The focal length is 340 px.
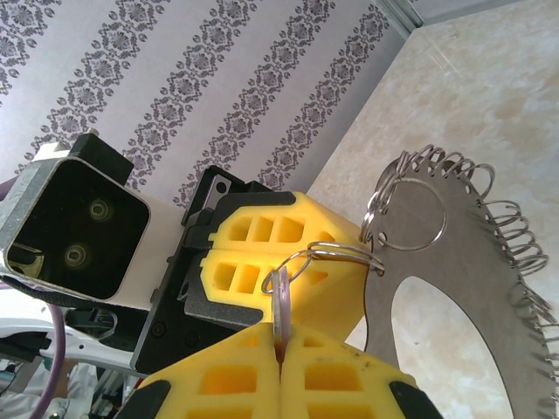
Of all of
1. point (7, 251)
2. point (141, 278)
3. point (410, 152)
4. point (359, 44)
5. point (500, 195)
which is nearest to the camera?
point (7, 251)

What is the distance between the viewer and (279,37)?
28.37 inches

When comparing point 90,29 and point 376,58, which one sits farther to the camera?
point 376,58

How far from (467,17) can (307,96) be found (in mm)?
337

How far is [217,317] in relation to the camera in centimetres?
11.8

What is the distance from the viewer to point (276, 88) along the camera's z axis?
75.0 centimetres

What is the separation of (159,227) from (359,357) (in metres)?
0.115

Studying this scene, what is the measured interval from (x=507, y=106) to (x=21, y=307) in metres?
0.619

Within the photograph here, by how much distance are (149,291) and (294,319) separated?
0.263 feet

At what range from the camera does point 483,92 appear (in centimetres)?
51.4

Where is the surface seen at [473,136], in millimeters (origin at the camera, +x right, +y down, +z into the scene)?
(278, -110, 488)

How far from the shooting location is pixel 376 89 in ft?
2.520

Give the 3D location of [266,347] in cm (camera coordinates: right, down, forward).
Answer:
(-0.3, 3.0, 7.7)

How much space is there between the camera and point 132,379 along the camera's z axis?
3.451ft

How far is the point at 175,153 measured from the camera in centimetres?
71.4

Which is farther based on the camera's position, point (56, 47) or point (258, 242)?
point (56, 47)

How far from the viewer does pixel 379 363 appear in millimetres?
70
